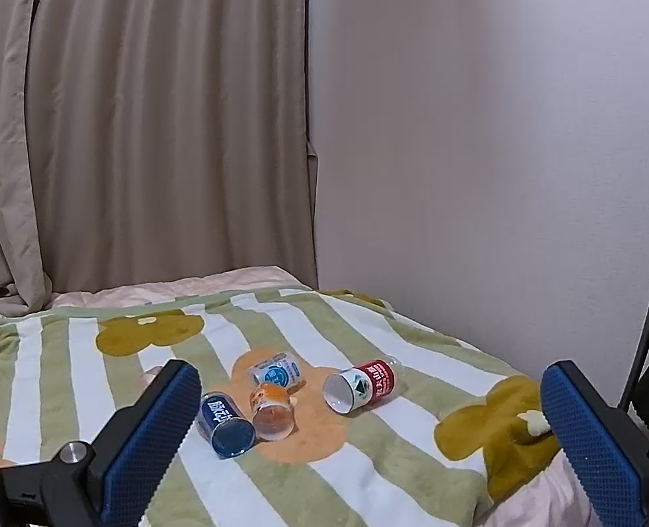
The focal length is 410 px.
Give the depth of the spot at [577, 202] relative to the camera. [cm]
63.0 centimetres
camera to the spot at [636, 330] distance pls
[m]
0.556 metres
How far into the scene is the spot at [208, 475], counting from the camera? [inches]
18.1 inches
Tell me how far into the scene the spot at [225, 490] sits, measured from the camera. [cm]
43.0 centimetres
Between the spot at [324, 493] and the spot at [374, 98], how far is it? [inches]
38.5 inches
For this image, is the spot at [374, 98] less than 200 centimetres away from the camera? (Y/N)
Y
